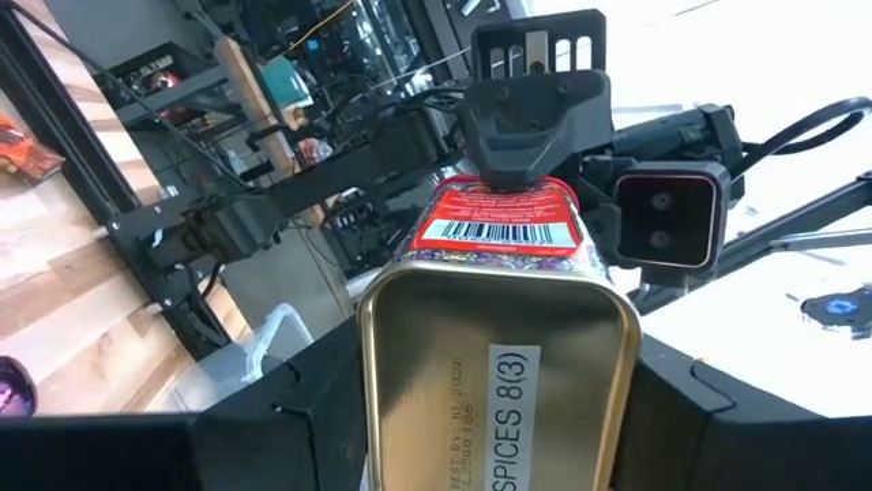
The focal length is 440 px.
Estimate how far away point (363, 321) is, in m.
0.081
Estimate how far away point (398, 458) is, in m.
0.090
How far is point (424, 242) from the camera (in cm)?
8.8
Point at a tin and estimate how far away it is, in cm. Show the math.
Location: (500, 333)
Opposite edges: (361, 333), (639, 333)
Span in pixels = 639 − 361 = 278 px
Real span ≈ 4.9 cm
Depth = focal length × real span ÷ span in pixels = 440 × 4.9 ÷ 278 = 7.8 cm
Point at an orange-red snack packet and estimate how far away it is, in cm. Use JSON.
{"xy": [32, 162], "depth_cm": 43.3}
